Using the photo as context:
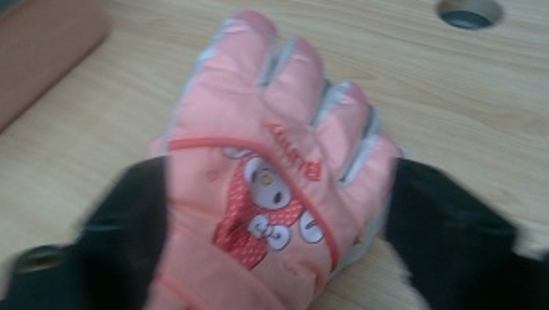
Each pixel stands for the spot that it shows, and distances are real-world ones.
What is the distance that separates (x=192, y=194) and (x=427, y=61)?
22.9 centimetres

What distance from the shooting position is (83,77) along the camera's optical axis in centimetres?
31.7

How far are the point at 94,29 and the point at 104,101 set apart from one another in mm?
77

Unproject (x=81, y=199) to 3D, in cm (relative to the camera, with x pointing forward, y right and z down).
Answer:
(24.5, -12.7, 2.9)

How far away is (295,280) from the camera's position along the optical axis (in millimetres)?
149

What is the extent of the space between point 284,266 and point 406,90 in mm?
185

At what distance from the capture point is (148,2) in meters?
0.378

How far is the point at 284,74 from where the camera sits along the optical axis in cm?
17.7

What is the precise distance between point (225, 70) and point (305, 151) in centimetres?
4.8

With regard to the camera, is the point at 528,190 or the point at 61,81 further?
the point at 61,81

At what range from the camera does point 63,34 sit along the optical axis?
11.95 inches

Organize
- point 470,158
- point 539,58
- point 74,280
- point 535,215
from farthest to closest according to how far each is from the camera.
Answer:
point 539,58 > point 470,158 > point 535,215 > point 74,280

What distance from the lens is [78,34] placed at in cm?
31.7

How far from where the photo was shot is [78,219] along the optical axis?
0.775 feet

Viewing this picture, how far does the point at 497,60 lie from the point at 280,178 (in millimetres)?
227

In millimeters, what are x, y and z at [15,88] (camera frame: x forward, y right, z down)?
(282, -198, -51)

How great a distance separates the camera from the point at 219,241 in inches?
5.50

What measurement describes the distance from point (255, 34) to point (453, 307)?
0.463 feet

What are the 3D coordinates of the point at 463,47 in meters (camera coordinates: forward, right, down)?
(0.308, 0.141, -0.080)

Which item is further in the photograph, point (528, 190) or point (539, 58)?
point (539, 58)

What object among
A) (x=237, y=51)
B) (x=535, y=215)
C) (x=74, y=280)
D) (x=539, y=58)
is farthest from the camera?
(x=539, y=58)

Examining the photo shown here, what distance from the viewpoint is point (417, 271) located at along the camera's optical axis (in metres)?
0.083

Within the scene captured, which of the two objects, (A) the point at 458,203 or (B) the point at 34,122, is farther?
(B) the point at 34,122
